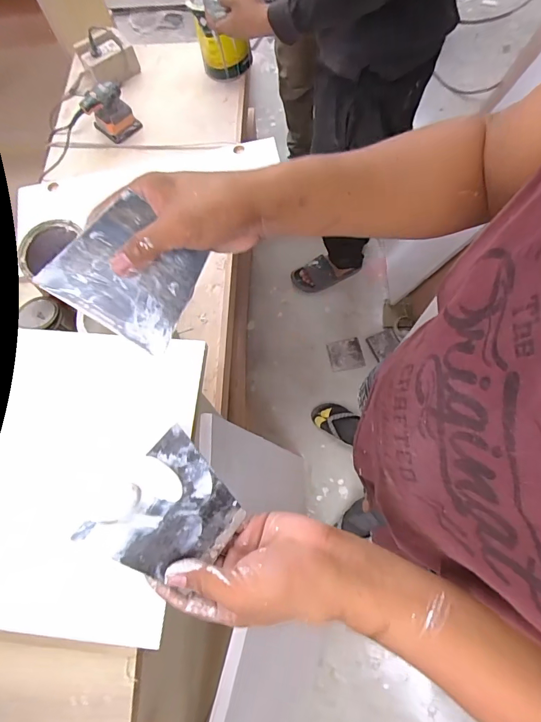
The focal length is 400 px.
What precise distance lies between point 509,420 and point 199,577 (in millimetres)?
238

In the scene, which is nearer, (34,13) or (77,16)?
(77,16)

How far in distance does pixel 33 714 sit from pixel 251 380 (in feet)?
3.861

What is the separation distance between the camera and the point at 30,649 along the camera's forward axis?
15.38 inches

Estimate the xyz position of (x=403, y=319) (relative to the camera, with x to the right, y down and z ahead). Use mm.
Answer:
(503, -157, 1526)

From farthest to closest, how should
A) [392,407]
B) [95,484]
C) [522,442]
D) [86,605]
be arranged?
[95,484]
[86,605]
[392,407]
[522,442]

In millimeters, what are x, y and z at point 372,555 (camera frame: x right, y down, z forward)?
(78, 149, 309)

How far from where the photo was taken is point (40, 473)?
483 mm

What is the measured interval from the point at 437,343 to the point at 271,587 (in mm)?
212

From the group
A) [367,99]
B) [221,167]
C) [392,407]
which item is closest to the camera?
[392,407]

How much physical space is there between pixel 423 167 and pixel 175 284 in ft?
0.750

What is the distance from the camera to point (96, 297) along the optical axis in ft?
1.036

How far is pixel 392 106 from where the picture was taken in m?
0.893

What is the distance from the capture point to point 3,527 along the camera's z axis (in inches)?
17.76

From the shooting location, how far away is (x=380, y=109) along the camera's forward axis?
0.894 metres

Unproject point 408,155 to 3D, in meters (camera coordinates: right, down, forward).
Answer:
(0.113, -0.169, 0.331)

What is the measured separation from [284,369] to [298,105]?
964 millimetres

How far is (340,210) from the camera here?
1.106 feet

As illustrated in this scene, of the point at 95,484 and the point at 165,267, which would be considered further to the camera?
the point at 95,484

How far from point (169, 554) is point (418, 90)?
3.310ft

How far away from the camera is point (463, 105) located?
78.51 inches

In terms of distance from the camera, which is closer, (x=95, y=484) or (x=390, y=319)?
(x=95, y=484)

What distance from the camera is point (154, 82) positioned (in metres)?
1.378
